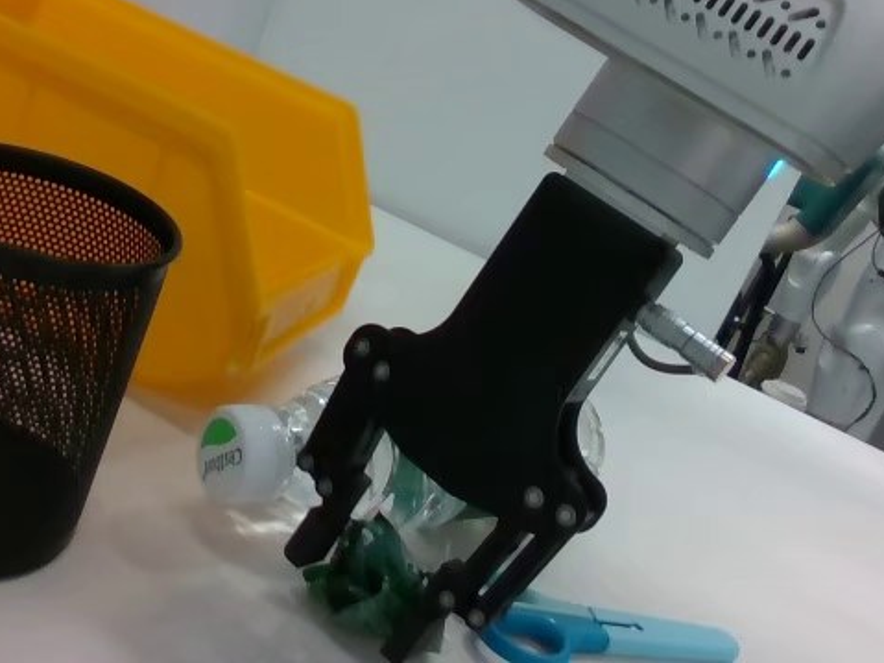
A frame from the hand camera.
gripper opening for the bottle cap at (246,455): 0.033 m
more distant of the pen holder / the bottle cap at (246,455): The bottle cap
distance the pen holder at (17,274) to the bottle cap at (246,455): 0.112 m
